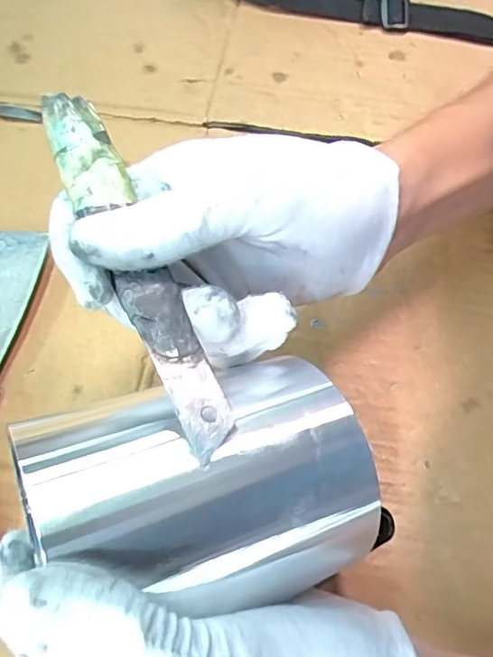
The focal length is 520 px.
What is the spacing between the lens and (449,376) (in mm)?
280

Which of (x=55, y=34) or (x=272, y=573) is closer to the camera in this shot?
(x=272, y=573)

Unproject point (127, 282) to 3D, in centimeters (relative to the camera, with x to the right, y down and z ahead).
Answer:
(-3.9, -1.5, 17.2)

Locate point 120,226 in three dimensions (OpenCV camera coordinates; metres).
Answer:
(-0.041, -0.033, 0.168)

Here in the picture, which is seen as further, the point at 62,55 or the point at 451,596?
the point at 62,55

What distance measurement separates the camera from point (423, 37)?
0.402 meters

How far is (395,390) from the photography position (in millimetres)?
276

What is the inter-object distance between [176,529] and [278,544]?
36 millimetres

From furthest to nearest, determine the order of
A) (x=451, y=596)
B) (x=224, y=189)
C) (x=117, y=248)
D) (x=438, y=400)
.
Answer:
1. (x=438, y=400)
2. (x=451, y=596)
3. (x=224, y=189)
4. (x=117, y=248)

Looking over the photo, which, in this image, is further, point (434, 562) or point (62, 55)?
point (62, 55)

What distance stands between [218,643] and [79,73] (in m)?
0.379

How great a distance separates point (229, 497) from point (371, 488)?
0.057m

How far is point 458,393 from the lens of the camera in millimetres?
276

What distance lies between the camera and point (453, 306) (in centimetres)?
30.0

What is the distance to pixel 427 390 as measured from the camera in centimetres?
27.7

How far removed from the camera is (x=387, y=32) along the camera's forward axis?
399mm

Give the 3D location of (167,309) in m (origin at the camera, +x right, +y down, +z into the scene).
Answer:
(-0.026, -0.006, 0.173)

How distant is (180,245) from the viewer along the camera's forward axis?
168mm

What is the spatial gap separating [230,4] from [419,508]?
402 millimetres

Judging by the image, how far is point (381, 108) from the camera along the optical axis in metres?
0.362

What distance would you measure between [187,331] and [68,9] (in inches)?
14.77

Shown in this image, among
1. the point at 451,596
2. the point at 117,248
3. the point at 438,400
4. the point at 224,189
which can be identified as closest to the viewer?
the point at 117,248

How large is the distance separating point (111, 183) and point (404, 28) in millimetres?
327
